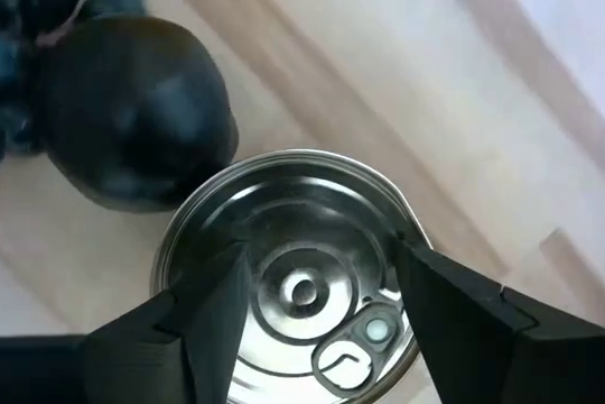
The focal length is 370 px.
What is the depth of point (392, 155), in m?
0.15
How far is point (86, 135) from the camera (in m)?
0.09
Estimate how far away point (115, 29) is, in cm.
9.1
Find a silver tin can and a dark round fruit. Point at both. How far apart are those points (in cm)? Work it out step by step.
Silver tin can: at (329, 349), depth ≈ 10.9 cm
Dark round fruit: at (136, 127), depth ≈ 9.1 cm
Difference in the image plane ≈ 8.1 cm
Depth difference = 10.9 - 9.1 = 1.8 cm
Straight-line distance = √(difference in the image plane² + depth difference²) = √(8.1² + 1.8²) = 8.3 cm
